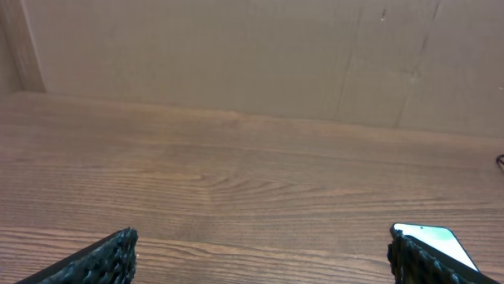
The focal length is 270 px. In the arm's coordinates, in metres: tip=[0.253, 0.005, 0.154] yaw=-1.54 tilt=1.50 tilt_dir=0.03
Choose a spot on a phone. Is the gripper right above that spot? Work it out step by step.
Phone: at (437, 236)
Going straight down, the gripper lands: below the picture
Offset right in the picture ≈ 0.221 m
Offset up in the picture ≈ 0.161 m
Picture right, in the arm's axes = (cos(yaw), sin(yaw)) = (cos(-1.54), sin(-1.54)) = (0.031, -1.000)
Picture up, in the arm's axes = (-sin(yaw), cos(yaw)) = (1.000, 0.031)
Move = offset right × picture right + offset up × picture up = 0.221 × (0.031, -1.000) + 0.161 × (1.000, 0.031) = (0.168, -0.216) m
Goal = tip + move = (0.253, 0.005) + (0.168, -0.216) = (0.421, -0.211) m
Distance to move = √(0.168² + (-0.216)²) = 0.274 m
Lined up (within 0.02 m)? 0.274 ≥ 0.02, so no
